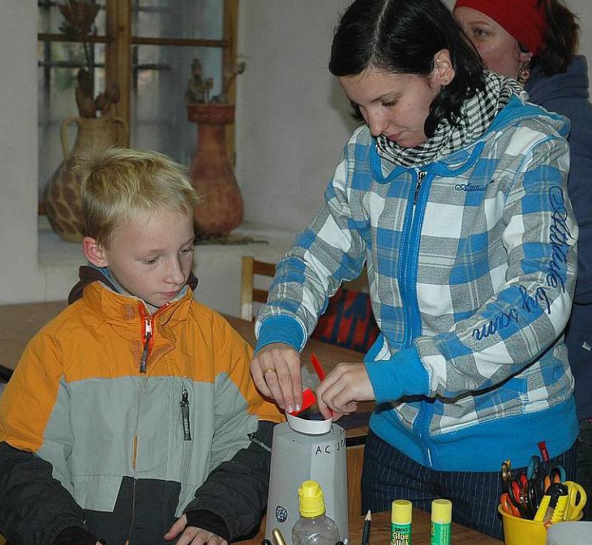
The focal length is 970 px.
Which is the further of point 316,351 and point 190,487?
point 316,351

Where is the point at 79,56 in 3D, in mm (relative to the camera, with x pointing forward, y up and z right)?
(3596, 799, -802)

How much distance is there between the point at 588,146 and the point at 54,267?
6.40 ft

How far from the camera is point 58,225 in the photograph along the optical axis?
3.40m

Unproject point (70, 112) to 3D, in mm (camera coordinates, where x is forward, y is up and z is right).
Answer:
(3613, 595, -839)

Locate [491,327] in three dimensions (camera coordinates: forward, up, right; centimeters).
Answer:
(118, -7, 24)

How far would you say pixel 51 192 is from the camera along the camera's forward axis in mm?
3347

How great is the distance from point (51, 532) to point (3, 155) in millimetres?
1914

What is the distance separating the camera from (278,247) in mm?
3495

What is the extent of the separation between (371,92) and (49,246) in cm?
227

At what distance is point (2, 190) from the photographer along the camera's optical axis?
308cm

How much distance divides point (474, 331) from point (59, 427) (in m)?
0.69

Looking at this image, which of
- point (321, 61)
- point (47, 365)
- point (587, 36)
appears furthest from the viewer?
point (321, 61)

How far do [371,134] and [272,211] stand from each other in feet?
7.93

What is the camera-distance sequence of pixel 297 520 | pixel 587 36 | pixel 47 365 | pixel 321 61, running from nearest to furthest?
pixel 297 520
pixel 47 365
pixel 587 36
pixel 321 61

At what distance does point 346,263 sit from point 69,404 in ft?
1.61

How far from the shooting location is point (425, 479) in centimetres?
143

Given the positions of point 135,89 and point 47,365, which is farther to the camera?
point 135,89

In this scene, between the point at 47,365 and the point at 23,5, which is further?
the point at 23,5

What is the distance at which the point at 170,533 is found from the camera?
1440 millimetres

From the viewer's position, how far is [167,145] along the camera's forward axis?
150 inches

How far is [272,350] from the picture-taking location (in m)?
1.40

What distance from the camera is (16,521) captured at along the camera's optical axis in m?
1.43
